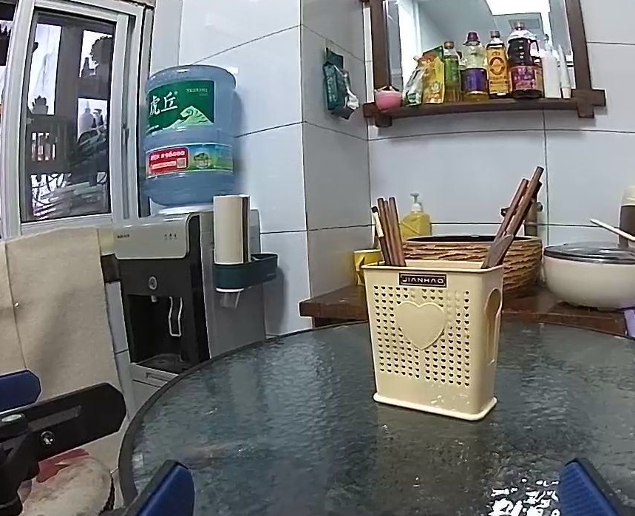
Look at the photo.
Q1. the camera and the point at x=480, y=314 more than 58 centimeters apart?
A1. No

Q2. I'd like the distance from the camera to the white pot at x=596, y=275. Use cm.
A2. About 81.3 centimeters

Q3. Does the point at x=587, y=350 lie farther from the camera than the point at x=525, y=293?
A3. No

